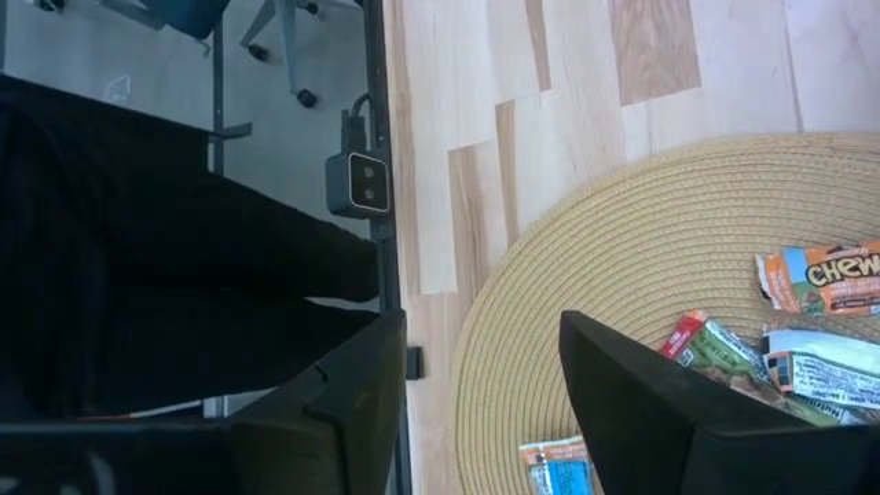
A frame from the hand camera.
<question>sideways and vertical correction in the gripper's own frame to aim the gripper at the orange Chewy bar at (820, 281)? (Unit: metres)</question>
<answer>In the tool frame, pointing the fingers straight at the orange Chewy bar at (820, 281) calls for a shift of 0.173 metres right and 0.033 metres down.</answer>
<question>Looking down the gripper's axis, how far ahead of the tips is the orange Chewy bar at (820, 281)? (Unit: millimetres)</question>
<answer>99 millimetres.</answer>
